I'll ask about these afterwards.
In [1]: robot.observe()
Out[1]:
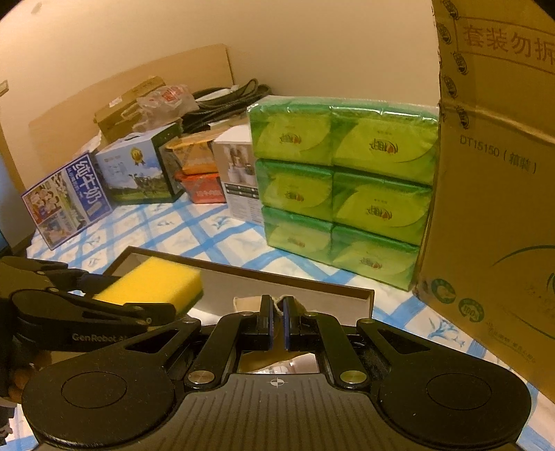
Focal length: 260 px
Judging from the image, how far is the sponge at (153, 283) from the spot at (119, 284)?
0.037 metres

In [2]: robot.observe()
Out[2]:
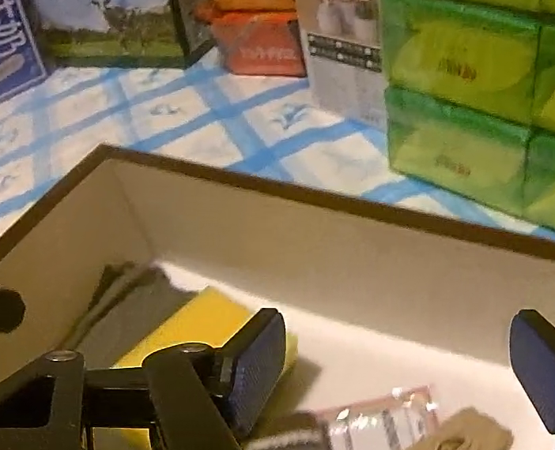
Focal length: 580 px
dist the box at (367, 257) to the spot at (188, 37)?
0.519 metres

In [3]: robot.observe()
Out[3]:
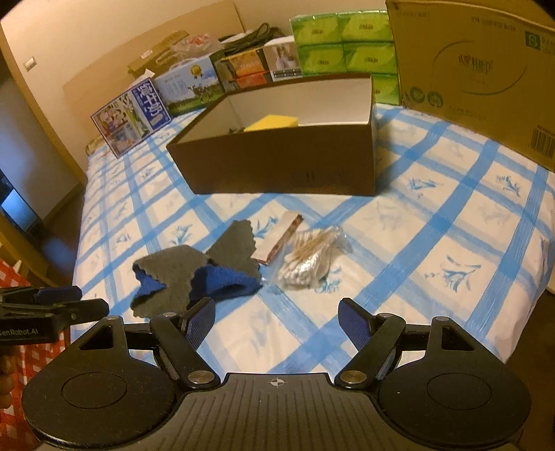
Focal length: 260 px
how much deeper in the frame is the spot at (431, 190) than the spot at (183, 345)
0.259 metres

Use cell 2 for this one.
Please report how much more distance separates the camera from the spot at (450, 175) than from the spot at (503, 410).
0.142 metres

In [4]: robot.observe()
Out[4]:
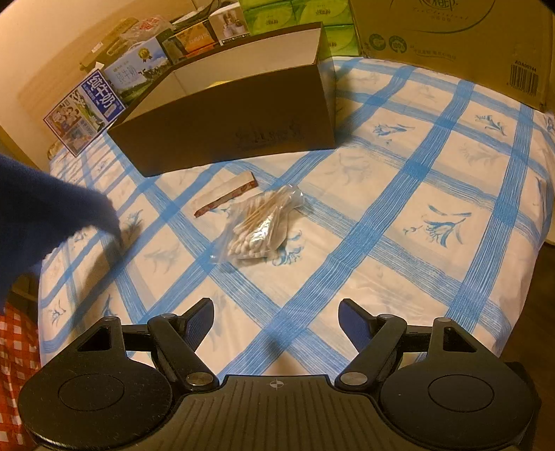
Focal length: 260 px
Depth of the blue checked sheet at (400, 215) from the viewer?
0.236 metres

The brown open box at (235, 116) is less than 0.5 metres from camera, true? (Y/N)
Y

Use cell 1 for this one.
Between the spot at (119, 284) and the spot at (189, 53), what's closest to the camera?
The spot at (119, 284)

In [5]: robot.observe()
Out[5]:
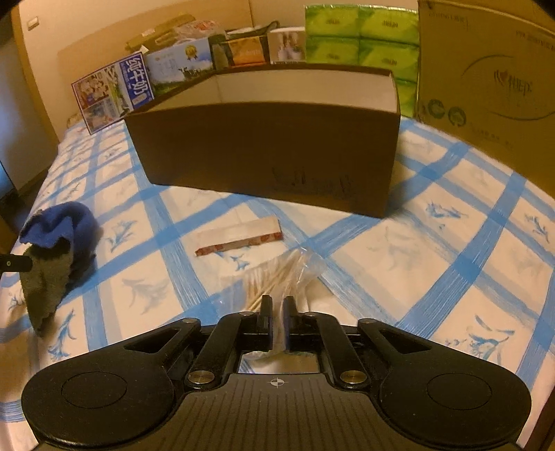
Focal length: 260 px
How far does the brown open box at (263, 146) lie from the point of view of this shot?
0.249 metres

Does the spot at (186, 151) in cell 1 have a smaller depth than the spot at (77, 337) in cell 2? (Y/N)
N

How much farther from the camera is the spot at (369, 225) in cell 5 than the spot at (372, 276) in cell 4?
0.042 metres

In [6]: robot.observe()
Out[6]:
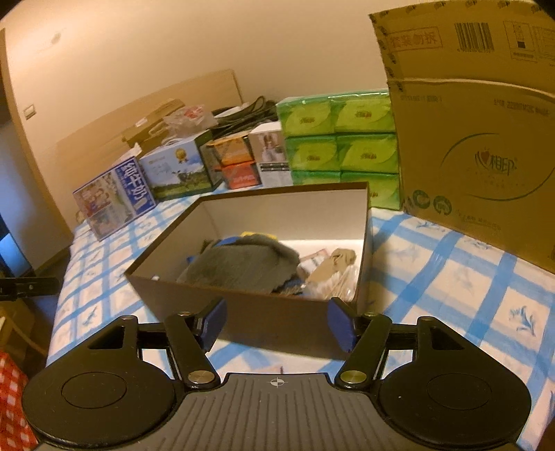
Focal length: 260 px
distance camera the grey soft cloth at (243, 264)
0.361 metres

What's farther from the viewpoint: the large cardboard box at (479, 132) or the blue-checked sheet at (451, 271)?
The blue-checked sheet

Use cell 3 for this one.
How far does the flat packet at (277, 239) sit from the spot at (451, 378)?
0.300 metres

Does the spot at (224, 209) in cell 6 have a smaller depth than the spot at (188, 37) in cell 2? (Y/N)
Y

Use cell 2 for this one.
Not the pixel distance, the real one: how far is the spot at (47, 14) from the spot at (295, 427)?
0.739 metres

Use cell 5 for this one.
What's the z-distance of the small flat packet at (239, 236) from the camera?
0.254 metres

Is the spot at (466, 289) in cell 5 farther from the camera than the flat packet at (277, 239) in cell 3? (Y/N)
N

